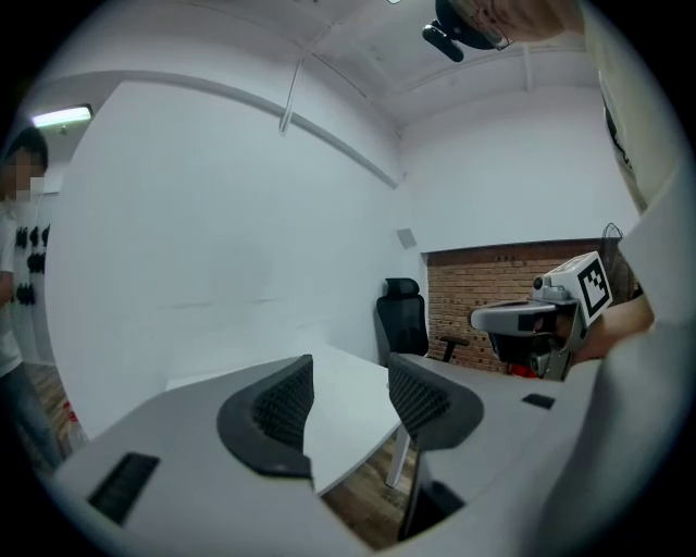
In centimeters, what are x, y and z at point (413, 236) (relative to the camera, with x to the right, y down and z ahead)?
(62.9, -38.1, 151.7)

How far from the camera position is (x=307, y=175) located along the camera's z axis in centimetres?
82.9

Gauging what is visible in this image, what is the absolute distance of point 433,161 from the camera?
1.434 meters

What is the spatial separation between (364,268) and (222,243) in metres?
0.883

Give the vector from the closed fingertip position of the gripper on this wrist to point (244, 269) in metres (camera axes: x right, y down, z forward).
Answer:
(-0.443, -0.080, 0.502)

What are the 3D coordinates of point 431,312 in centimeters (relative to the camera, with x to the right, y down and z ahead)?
(88.5, 40.2, 164.4)

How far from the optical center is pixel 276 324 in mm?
708

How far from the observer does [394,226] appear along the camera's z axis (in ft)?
4.997

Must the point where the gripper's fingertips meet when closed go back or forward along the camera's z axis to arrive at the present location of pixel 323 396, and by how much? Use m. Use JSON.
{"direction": "forward", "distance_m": 0.339}

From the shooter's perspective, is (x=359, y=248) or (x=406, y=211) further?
(x=406, y=211)

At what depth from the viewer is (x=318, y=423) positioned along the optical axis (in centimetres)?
33.4

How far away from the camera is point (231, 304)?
570 mm

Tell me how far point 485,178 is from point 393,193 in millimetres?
912

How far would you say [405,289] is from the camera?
1.309 meters

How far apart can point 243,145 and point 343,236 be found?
0.743m

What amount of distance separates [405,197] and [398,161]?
0.444 meters

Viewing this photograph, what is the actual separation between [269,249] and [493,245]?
1.672 m

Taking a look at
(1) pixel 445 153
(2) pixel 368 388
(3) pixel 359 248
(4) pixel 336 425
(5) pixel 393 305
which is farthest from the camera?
(1) pixel 445 153

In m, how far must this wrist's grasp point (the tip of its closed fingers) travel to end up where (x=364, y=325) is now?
1.112

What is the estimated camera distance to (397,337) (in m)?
1.180

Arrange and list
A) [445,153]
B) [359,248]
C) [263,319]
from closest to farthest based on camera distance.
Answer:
[263,319]
[359,248]
[445,153]

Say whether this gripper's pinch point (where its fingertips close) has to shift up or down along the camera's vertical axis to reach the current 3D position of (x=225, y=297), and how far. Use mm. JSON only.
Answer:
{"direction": "down", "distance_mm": 33}

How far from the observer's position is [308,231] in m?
0.842

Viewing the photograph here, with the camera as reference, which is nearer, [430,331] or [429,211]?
[429,211]

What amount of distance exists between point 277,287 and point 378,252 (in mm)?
861

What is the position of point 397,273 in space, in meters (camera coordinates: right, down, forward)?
(0.461, -0.019, 1.532)

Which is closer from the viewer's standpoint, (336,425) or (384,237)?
(336,425)
